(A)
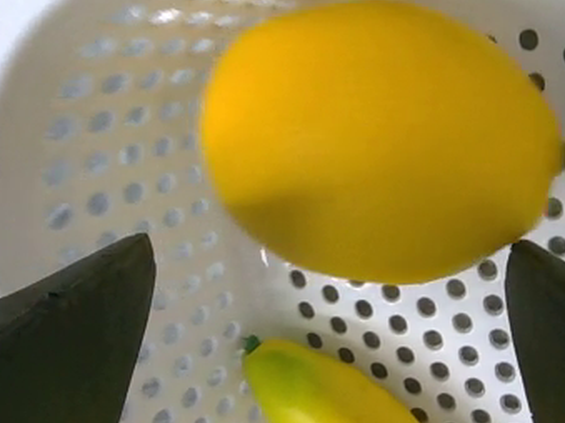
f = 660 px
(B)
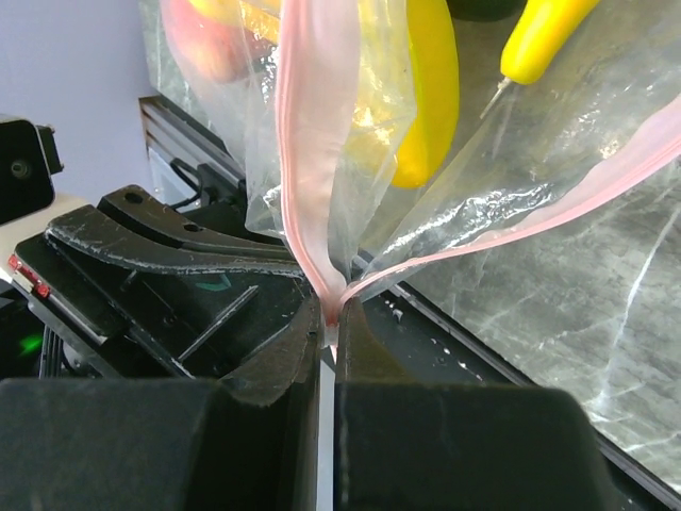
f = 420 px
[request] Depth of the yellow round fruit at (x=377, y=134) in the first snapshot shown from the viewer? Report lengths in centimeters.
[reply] Close to 13.5 centimeters.
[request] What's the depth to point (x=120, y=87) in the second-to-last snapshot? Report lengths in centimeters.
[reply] Depth: 16.5 centimeters.
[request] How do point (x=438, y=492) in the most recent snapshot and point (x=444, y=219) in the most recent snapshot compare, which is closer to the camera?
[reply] Closer: point (x=438, y=492) in the most recent snapshot
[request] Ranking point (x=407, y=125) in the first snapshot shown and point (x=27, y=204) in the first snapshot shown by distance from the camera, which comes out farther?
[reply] The more distant is point (x=27, y=204) in the first snapshot shown.
